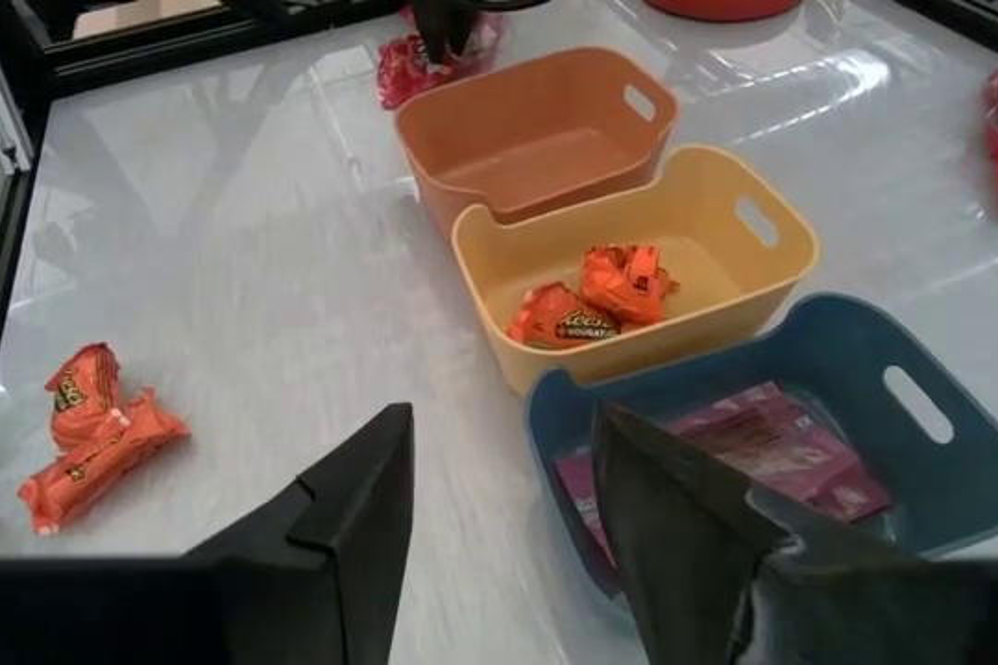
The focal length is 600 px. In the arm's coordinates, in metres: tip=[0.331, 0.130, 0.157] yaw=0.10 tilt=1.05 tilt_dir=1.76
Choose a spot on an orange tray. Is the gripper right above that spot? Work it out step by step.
Orange tray: pixel (535, 137)
Where the gripper would land: (547, 639)
Error right in the picture ≈ 0.021 m
Error up in the picture ≈ 0.313 m
Picture right, in the arm's axes = (cos(yaw), sin(yaw)) = (cos(0.10), sin(0.10)) = (0.995, 0.100)
Picture up, in the arm's axes = (-sin(yaw), cos(yaw)) = (-0.100, 0.995)
Move = error right × picture right + error up × picture up = 0.021 × (0.995, 0.100) + 0.313 × (-0.100, 0.995) = (-0.010, 0.314) m
Goal = tip + move = (0.331, 0.130) + (-0.010, 0.314) = (0.321, 0.444) m
Distance to move = √((-0.010)² + 0.314²) = 0.314 m
Lined up (within 0.02 m)? 0.314 ≥ 0.02, so no
